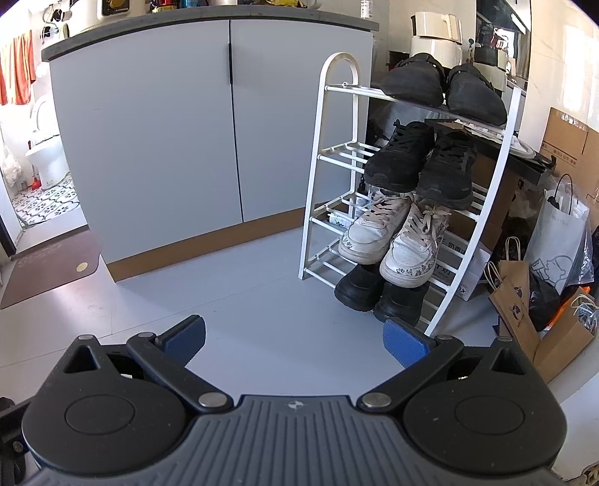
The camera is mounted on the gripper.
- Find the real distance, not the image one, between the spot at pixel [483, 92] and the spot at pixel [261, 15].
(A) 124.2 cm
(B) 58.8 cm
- (B)
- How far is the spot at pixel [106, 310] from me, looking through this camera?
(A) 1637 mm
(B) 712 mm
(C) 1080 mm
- (B)
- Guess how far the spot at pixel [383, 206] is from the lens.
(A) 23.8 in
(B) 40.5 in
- (A)
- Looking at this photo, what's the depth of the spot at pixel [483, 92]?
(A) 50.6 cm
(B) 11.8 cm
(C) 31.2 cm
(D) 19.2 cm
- (C)
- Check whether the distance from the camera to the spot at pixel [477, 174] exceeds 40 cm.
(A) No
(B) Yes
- (B)
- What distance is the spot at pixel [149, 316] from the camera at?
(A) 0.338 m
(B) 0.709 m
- (B)
